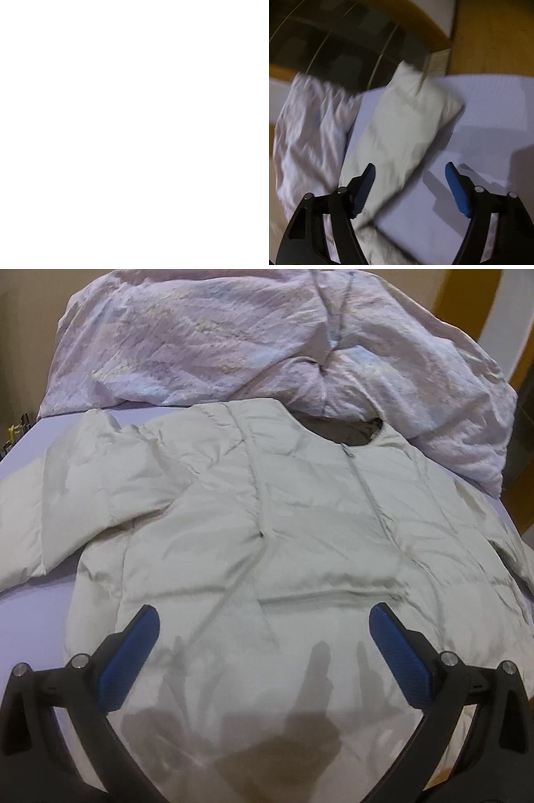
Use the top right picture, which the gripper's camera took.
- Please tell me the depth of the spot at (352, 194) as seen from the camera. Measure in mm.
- About 72 millimeters.
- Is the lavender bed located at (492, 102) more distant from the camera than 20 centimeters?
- No.
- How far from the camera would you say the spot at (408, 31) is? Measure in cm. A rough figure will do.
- About 99 centimeters.
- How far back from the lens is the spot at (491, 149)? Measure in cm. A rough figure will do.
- About 9 centimeters.
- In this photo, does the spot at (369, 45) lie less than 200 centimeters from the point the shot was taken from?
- Yes.
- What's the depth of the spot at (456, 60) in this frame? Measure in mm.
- About 996 millimeters.
